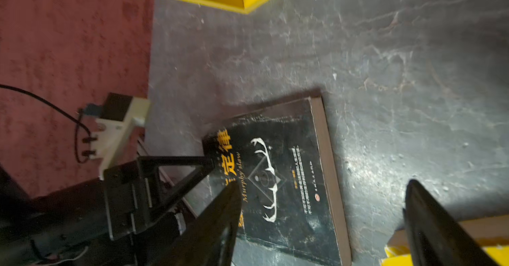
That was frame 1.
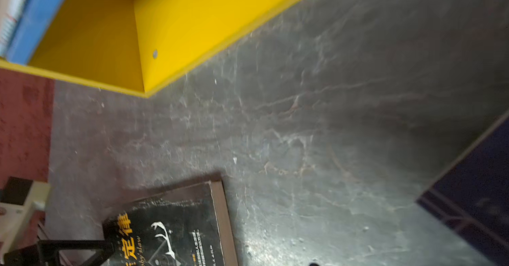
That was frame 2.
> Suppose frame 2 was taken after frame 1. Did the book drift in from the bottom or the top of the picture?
the top
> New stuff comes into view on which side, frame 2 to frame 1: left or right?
left
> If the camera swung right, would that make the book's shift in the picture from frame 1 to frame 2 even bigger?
yes
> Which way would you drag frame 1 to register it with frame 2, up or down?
down
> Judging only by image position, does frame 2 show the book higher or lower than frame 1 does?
lower
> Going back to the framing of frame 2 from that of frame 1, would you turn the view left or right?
right
